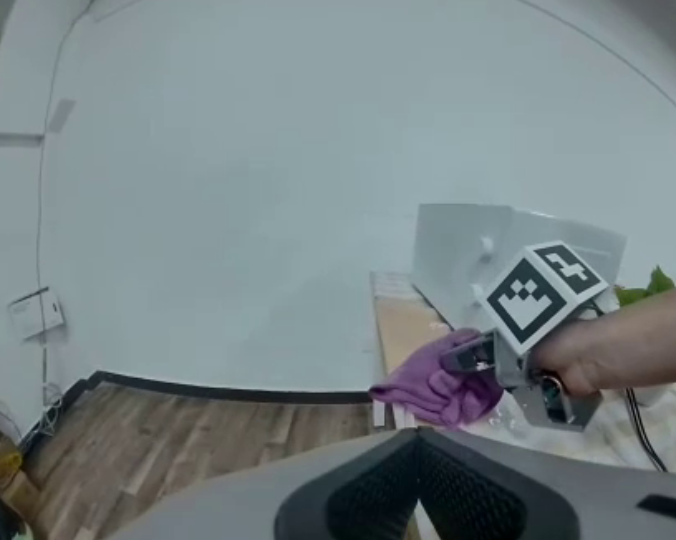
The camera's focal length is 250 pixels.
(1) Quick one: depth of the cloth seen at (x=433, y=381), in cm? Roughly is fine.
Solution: 27 centimetres
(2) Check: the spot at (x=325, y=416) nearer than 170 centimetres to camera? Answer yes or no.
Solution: yes
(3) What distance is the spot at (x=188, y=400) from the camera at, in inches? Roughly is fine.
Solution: 50 inches
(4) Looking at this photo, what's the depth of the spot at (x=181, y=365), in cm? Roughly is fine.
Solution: 127 centimetres
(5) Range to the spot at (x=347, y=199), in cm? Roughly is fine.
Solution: 101 centimetres
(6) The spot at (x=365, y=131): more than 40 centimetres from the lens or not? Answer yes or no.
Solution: yes
